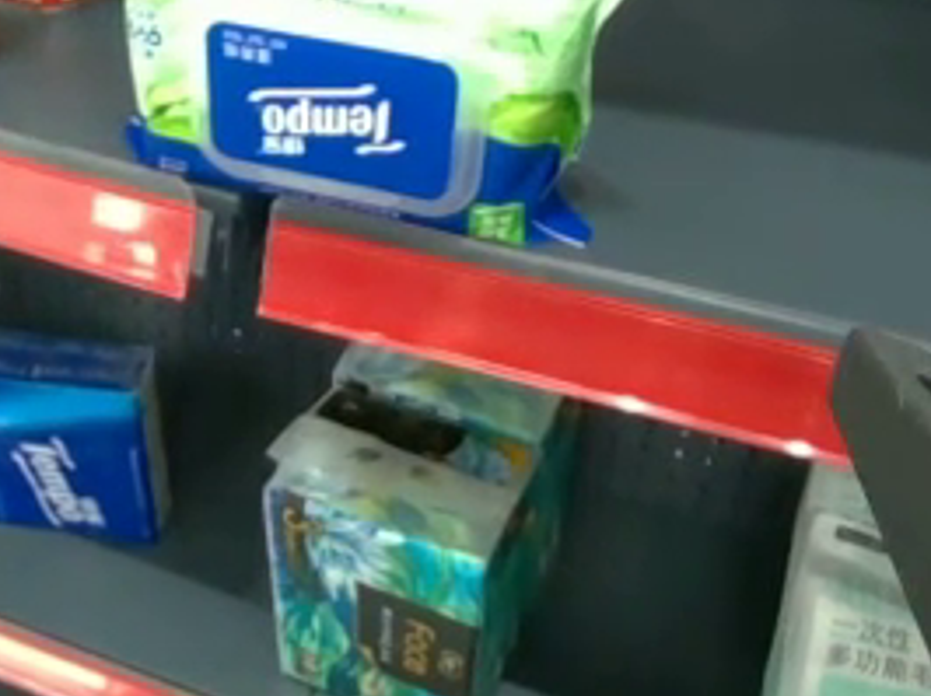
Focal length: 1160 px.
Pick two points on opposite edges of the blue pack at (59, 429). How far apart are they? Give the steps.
Real size ≈ 12.8 cm
Endpoints: (59, 341), (59, 526)
Size in the image = 526 - 341 = 185 px
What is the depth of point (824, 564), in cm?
67.6
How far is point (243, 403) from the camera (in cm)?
89.6
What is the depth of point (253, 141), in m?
0.428
